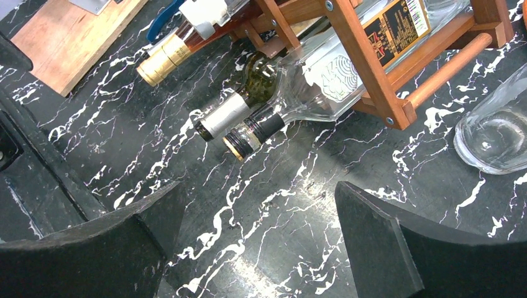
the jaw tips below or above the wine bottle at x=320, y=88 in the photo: below
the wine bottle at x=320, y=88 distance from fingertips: 119mm
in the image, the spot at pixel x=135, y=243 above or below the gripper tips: below
